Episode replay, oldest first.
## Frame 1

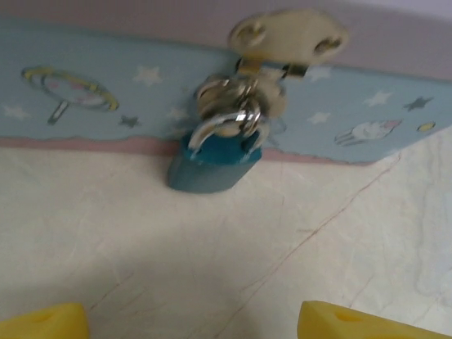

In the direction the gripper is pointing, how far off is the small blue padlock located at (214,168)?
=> Approx. 2.1 cm.
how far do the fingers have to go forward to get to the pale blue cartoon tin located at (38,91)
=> Approx. 1.1 cm.
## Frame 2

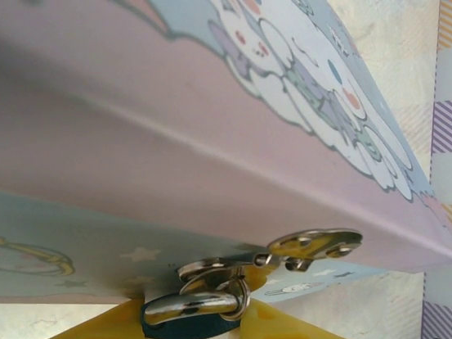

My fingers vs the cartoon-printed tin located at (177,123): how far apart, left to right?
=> Left by 0.2 cm.
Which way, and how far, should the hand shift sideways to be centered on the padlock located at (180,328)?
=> Left by 0.3 cm.
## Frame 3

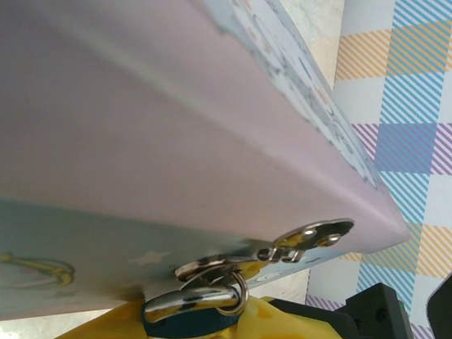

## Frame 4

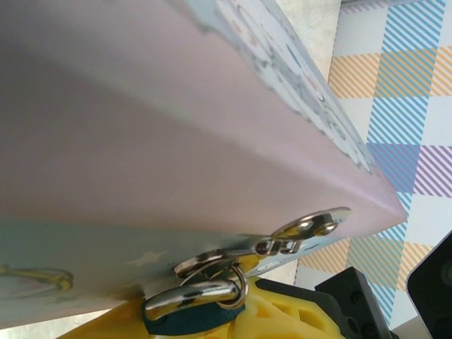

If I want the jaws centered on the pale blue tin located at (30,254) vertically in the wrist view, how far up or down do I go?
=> Up by 4.2 cm.
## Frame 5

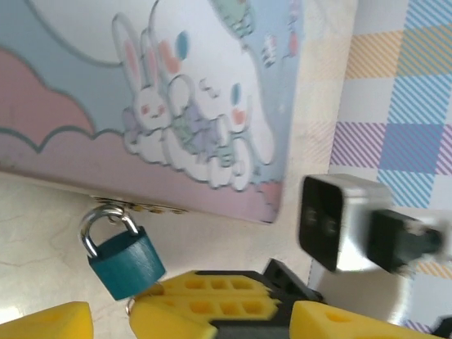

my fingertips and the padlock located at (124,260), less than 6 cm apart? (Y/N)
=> Y.
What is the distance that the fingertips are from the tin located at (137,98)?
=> Approx. 6.6 cm.
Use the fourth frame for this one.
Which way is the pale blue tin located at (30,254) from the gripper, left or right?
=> Left.
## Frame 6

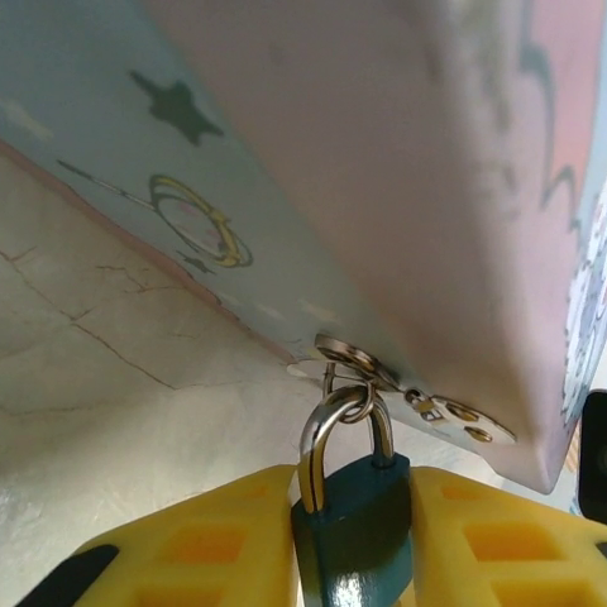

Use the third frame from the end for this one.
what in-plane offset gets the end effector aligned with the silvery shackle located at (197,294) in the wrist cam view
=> Right by 0.1 cm, up by 2.4 cm.
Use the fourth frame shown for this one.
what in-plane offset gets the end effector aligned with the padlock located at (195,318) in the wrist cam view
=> Right by 0.1 cm, up by 1.7 cm.
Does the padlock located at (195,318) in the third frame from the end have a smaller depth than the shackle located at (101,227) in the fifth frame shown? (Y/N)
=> Y.
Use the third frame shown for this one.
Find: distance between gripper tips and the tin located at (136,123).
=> Approx. 7.2 cm.
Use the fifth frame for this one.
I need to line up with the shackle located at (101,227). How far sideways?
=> Left by 5.1 cm.
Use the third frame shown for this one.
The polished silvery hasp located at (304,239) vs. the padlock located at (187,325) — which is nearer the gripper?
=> The padlock.
